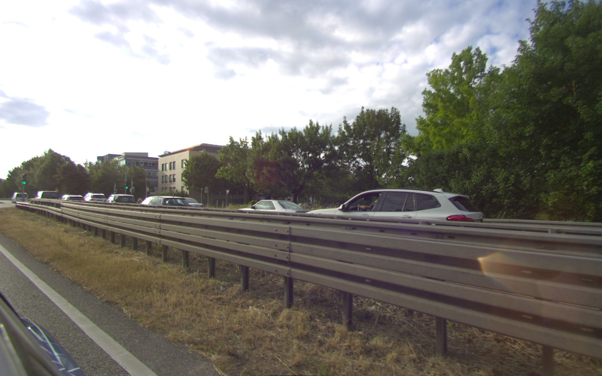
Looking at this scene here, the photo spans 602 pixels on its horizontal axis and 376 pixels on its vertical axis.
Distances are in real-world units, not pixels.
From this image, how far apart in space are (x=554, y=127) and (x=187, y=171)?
69.1 metres

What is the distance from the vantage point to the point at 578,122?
47.0ft

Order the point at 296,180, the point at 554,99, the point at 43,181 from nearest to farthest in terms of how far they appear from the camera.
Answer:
the point at 554,99
the point at 296,180
the point at 43,181

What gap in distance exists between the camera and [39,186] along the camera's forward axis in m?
79.9

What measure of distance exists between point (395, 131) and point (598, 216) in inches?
862

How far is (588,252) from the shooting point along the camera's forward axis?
200 cm

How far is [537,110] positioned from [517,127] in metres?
2.79

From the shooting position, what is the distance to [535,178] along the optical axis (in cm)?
1544

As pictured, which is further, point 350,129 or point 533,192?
point 350,129

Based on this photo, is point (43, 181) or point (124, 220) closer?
point (124, 220)

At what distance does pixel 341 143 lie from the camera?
120 ft

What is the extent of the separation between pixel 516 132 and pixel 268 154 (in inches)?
964

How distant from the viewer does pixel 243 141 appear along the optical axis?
48.3 m

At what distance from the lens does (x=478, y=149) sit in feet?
58.4

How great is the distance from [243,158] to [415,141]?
89.9 ft

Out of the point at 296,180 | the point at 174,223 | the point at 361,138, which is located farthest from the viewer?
the point at 296,180

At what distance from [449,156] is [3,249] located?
66.0 feet

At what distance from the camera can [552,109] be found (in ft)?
45.1

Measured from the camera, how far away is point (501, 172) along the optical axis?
16498 mm

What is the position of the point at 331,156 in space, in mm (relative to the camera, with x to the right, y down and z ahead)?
(3916, -3324, 34891)

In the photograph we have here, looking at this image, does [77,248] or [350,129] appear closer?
[77,248]

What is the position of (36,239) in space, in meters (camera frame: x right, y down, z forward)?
(-7.93, 1.57, 9.56)

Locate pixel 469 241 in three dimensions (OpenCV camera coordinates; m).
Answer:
(3.29, 1.00, 5.94)
